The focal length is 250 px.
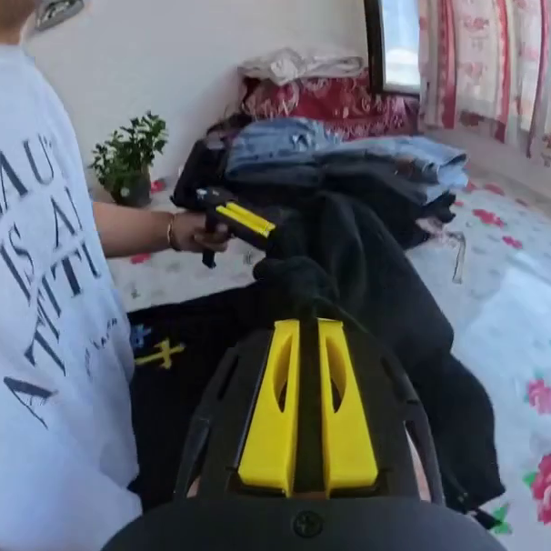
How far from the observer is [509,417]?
10.30 inches

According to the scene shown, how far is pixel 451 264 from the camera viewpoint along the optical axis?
1.951 feet

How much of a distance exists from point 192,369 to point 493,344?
598 mm

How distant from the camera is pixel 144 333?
1.698 ft

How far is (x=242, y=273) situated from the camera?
66.7 cm

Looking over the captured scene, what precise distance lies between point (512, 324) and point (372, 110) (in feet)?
5.020

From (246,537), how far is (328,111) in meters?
1.688

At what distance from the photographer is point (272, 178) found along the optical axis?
2.460ft

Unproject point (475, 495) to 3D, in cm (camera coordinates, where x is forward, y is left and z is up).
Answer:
(17.7, -25.9, -27.2)

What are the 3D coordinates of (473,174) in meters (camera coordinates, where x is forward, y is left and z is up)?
(1.206, -1.152, 0.674)

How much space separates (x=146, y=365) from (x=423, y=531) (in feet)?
1.720

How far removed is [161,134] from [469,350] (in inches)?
54.99

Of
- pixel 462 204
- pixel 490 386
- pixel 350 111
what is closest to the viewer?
pixel 490 386

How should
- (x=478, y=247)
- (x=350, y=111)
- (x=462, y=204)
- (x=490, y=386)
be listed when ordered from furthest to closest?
(x=350, y=111)
(x=462, y=204)
(x=478, y=247)
(x=490, y=386)

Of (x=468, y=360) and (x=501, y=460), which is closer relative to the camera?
(x=501, y=460)

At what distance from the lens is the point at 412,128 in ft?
4.908

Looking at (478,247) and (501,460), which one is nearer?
(501,460)

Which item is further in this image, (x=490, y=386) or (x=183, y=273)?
(x=183, y=273)

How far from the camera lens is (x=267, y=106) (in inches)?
49.64

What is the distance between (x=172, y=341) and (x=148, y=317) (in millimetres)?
110

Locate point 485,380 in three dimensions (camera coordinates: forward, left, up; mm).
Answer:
(327, -377, -170)

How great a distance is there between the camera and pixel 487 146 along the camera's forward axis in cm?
111.5

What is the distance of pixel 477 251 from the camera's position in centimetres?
63.1
